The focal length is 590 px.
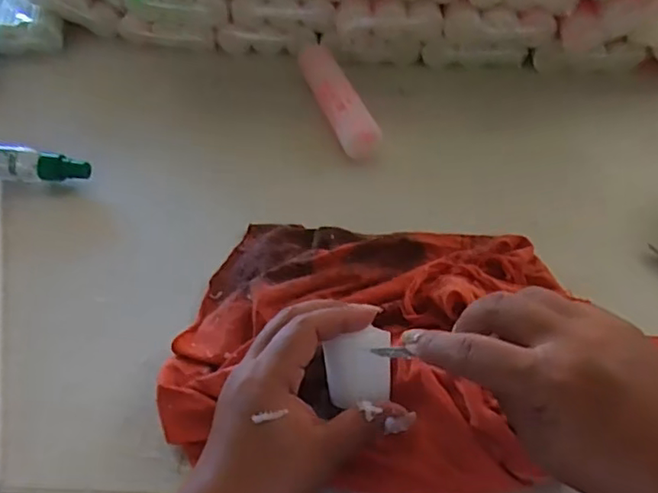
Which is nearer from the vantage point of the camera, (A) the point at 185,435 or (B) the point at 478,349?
(B) the point at 478,349

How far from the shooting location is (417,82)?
1.949 ft

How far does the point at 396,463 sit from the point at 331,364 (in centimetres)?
6.3

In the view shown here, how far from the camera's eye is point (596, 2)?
529 millimetres

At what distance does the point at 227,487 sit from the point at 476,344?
0.132 metres

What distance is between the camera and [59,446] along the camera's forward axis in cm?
34.2

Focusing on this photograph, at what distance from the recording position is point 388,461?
32.0 cm

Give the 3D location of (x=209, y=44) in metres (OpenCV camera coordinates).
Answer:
(-0.126, -0.213, 0.628)

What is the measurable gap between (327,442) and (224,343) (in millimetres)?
107

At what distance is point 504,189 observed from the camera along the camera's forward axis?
1.608ft

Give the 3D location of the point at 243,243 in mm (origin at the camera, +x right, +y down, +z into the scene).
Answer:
(-65, -2, 451)

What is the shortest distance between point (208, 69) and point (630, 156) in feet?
1.369

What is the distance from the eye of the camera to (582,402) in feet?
0.775

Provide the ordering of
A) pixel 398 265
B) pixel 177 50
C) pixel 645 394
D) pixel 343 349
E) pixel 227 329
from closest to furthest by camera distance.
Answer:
pixel 645 394
pixel 343 349
pixel 227 329
pixel 398 265
pixel 177 50

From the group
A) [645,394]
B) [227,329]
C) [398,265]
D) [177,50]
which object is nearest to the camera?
[645,394]

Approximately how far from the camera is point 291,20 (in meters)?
0.596

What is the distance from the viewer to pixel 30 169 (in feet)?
1.607

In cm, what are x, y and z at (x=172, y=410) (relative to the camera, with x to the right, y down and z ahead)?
(-9.0, 9.5, 34.3)

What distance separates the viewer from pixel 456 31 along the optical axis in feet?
1.874

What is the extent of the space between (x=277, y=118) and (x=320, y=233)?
187 millimetres

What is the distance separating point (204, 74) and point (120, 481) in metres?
0.425

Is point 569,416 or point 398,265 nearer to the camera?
point 569,416

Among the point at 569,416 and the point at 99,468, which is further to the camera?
the point at 99,468
